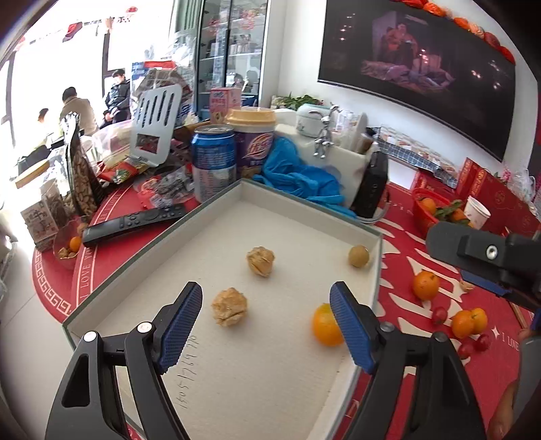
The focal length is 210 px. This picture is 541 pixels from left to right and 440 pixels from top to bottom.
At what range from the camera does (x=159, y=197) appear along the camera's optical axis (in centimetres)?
28.2

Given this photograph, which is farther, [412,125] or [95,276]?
[412,125]

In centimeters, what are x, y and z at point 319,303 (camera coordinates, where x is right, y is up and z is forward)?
(5.1, -6.9, 18.6)

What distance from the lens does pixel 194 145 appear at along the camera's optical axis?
243mm

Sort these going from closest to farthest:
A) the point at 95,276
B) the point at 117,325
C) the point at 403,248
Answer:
the point at 117,325 → the point at 95,276 → the point at 403,248

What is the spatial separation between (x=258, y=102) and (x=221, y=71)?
621 mm

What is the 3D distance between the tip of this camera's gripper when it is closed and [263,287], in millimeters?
68

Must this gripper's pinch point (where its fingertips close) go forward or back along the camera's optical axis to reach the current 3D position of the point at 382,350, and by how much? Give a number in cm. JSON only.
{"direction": "back", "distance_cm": 7.0}

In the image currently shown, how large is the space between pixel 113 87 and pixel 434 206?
3144 mm

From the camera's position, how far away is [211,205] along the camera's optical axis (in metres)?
0.25

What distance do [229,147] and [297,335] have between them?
23.0cm

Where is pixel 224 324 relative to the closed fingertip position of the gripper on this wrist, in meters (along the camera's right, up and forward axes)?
(-0.032, -0.037, 0.016)

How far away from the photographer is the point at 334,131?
27.5 cm

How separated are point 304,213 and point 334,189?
6.9 cm

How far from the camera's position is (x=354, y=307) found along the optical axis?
0.09 meters

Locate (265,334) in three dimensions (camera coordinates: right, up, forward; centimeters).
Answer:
(0.1, -8.6, 15.8)

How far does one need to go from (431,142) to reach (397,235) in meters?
1.71

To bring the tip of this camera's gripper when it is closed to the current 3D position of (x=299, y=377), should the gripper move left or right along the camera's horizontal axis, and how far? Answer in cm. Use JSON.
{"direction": "right", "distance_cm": 2.7}

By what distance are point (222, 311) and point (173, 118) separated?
0.27m

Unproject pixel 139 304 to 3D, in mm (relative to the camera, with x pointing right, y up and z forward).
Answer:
(-119, -69, 162)

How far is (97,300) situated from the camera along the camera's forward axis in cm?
12.9

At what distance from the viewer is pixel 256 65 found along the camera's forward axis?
1491 mm

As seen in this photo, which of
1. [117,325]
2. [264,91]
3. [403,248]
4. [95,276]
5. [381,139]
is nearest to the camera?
[117,325]

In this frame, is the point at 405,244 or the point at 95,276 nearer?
the point at 95,276

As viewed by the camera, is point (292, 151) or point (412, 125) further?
point (412, 125)

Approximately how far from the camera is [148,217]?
24.3 centimetres

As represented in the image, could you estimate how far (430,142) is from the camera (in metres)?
1.24
